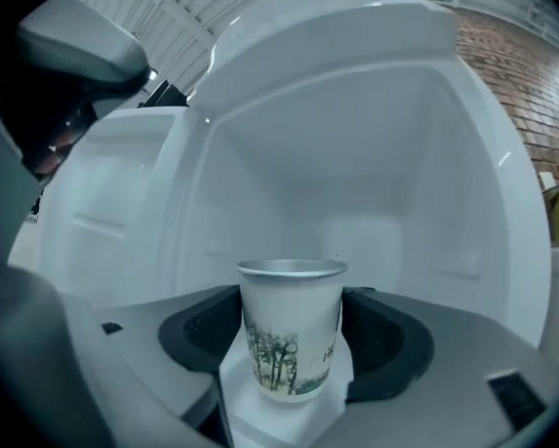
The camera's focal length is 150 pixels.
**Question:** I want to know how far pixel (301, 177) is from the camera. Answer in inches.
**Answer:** About 9.7 in

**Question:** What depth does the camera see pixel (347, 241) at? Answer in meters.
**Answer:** About 0.218 m

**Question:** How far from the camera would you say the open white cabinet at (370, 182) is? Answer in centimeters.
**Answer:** About 20.9 cm

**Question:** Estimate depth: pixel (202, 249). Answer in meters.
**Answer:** About 0.157 m

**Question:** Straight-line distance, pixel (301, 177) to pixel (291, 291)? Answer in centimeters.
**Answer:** About 21.4 cm

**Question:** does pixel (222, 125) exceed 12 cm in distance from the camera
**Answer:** Yes

